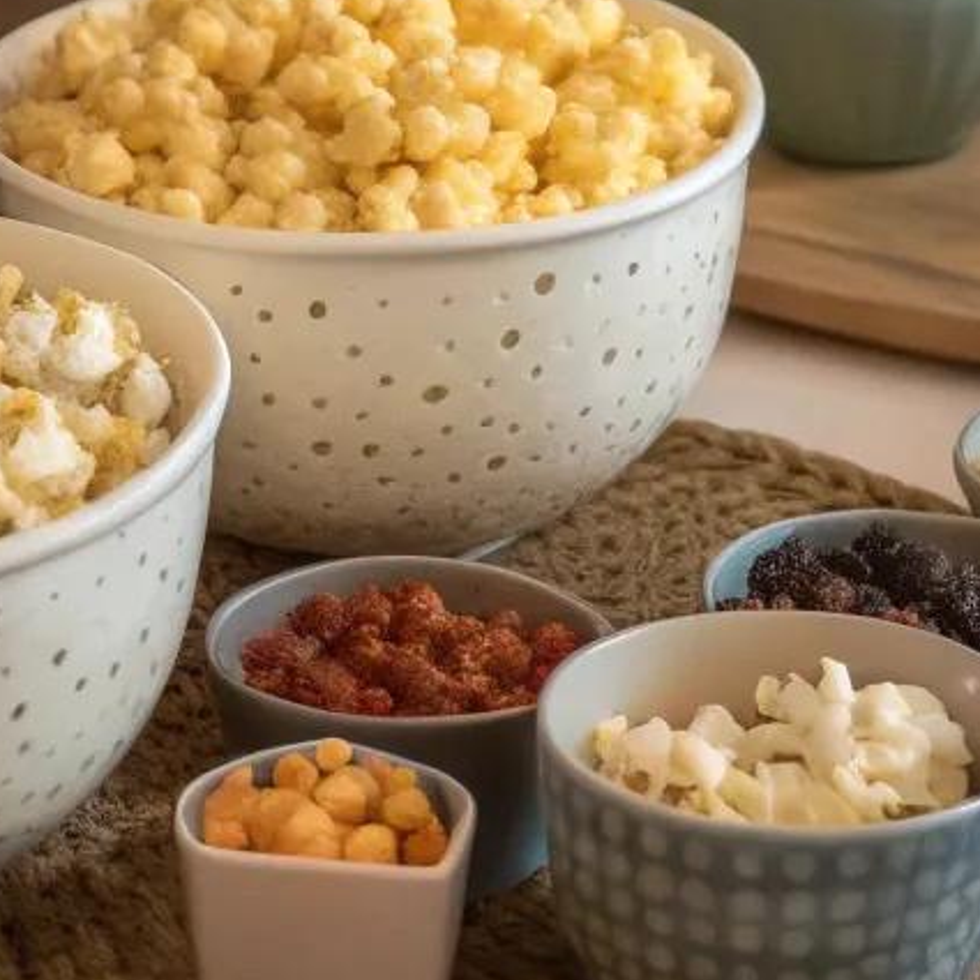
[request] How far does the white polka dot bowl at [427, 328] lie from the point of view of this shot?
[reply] 1.77 meters
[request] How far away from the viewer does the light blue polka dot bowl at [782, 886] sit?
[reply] 1.53 meters
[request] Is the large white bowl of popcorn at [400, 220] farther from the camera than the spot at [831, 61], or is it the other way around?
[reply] the spot at [831, 61]
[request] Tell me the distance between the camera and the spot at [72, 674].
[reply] 1.58 meters
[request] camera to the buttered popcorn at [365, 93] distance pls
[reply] 1.80 meters
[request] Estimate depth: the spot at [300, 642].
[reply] 1.68 meters
